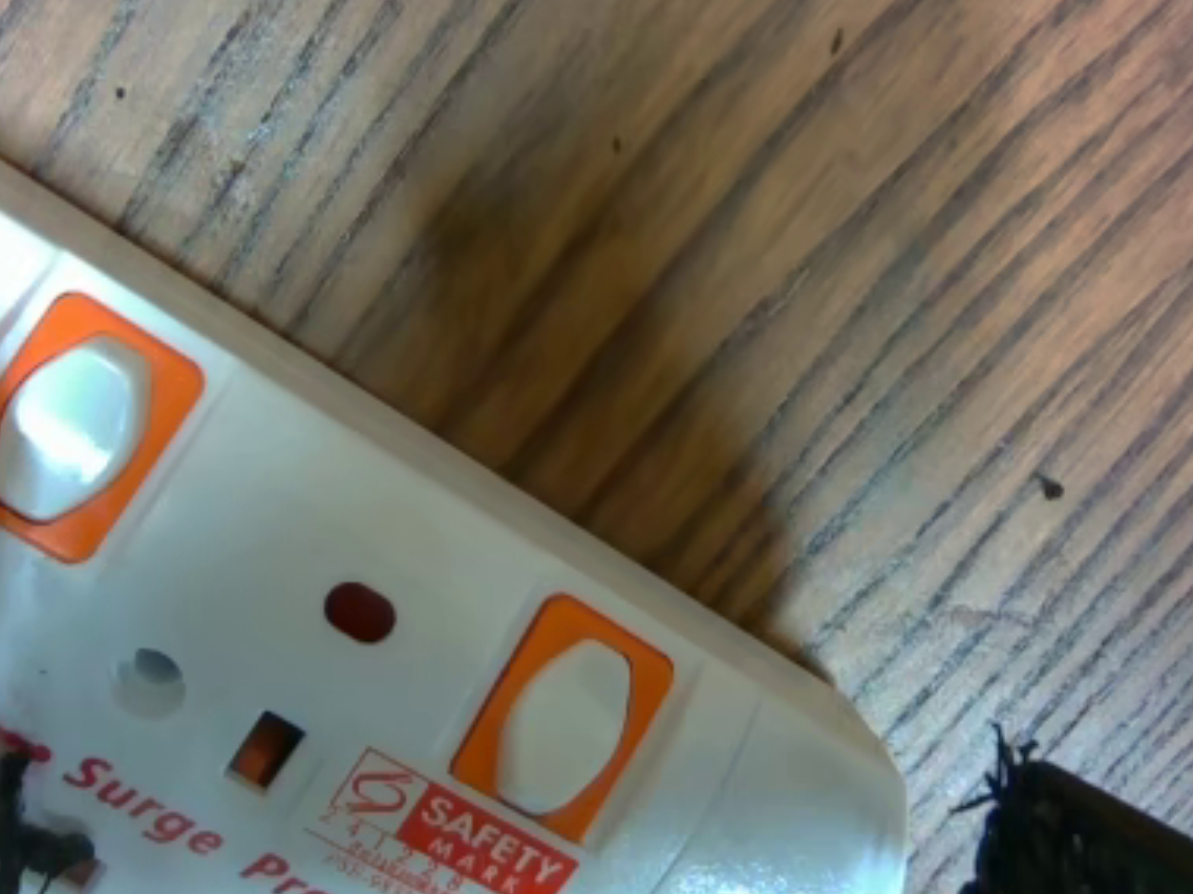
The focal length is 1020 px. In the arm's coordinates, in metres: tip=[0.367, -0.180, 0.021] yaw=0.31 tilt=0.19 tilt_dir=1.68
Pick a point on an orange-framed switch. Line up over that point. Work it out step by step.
Orange-framed switch: at (583, 684)
Spot straight below the gripper: (497, 773)
Offset right in the picture ≈ 0.009 m
Offset up in the picture ≈ 0.009 m
Picture right, in the arm's axes = (cos(yaw), sin(yaw)) = (cos(0.31), sin(0.31)) = (0.952, 0.305)
Picture up, in the arm's axes = (-sin(yaw), cos(yaw)) = (-0.305, 0.952)
Move = offset right × picture right + offset up × picture up = 0.009 × (0.952, 0.305) + 0.009 × (-0.305, 0.952) = (0.006, 0.011) m
Target = tip + move = (0.367, -0.180) + (0.006, 0.011) = (0.373, -0.169) m
Length of the move = √(0.006² + 0.011²) = 0.013 m
Lined up to begin with (within 0.02 m)? 0.013 < 0.02, so yes
